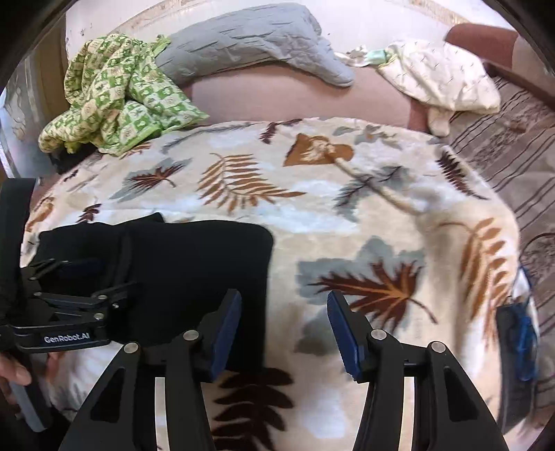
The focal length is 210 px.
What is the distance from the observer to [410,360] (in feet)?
0.209

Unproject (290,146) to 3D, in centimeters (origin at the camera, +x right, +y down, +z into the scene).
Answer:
(1.4, -17.2, 37.2)

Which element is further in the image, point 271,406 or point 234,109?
point 234,109

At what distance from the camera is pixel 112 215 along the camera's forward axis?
26.1 centimetres

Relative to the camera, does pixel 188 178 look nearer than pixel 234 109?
Yes

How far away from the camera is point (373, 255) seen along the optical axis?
0.697 feet

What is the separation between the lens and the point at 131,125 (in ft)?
1.270

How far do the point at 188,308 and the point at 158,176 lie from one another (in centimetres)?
29.1

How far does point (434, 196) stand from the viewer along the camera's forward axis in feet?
0.693

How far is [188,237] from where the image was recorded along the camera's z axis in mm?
179

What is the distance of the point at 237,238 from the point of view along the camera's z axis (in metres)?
0.181

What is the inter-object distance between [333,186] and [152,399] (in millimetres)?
305

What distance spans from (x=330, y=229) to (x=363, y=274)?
0.068 meters

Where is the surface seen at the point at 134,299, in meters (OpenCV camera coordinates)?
(-0.125, 0.050, 0.143)

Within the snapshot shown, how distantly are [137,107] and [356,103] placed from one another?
585 mm

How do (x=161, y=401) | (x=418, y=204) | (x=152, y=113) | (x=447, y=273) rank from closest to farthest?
(x=161, y=401) < (x=447, y=273) < (x=418, y=204) < (x=152, y=113)

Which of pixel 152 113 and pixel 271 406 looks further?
pixel 152 113

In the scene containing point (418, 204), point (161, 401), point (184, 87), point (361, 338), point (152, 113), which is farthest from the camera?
point (184, 87)

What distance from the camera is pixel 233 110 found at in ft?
1.665

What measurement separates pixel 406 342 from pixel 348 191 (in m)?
0.211

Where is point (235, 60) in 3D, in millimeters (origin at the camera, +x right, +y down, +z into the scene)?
(-123, -466, 403)

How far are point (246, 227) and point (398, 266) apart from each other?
0.160 m

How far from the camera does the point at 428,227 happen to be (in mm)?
211
